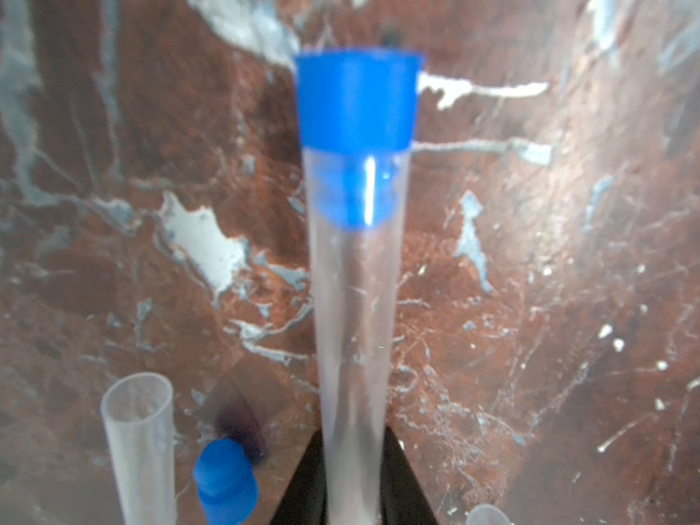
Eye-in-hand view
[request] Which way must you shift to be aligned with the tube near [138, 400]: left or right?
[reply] left
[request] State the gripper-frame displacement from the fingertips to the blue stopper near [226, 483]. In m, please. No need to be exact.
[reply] left: 0.04; down: 0.00; back: 0.01
